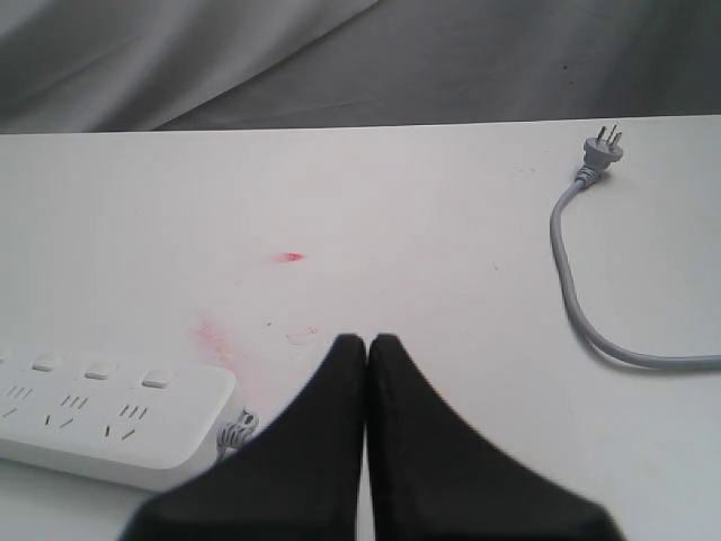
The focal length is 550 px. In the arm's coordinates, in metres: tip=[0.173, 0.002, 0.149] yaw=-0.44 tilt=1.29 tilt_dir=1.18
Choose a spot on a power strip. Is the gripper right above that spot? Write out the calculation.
Power strip: pixel (116, 422)
Where the gripper would land: below the image
Gap right in the image ~ -0.156 m
Gap up in the image ~ 0.116 m
Image right, in the arm's axes = (cos(yaw), sin(yaw)) = (cos(-0.44), sin(-0.44)) = (0.905, -0.426)
Image up, in the arm's axes = (-sin(yaw), cos(yaw)) = (0.426, 0.905)
Move = gap right * image right + gap up * image up = -0.156 * (0.905, -0.426) + 0.116 * (0.426, 0.905) = (-0.092, 0.171) m
Target = tip + move = (0.173, 0.002) + (-0.092, 0.171) = (0.081, 0.173) m
Length of the move = sqrt((-0.092)**2 + 0.171**2) = 0.194 m
Lined up (within 0.02 m)? 0.194 >= 0.02, so no
